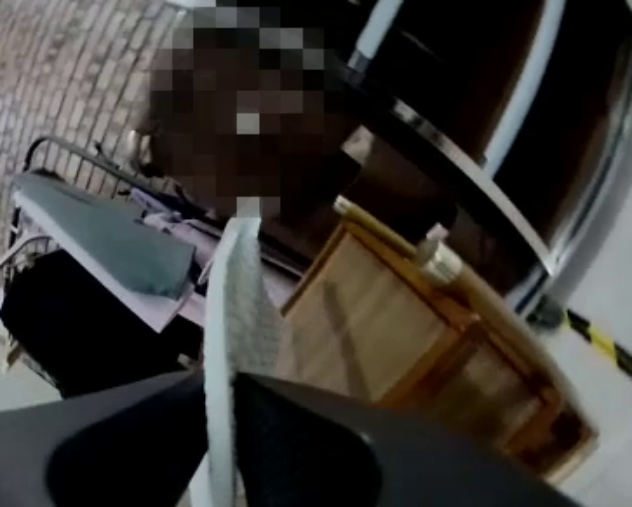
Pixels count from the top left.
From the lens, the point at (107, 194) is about seventy-five centimetres away.
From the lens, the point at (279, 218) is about fifty centimetres away.
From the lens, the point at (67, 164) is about sixty-seven centimetres away.
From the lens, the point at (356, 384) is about twenty-two centimetres away.
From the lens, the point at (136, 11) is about fifty-five centimetres away.
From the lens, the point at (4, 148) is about fifty-six centimetres away.
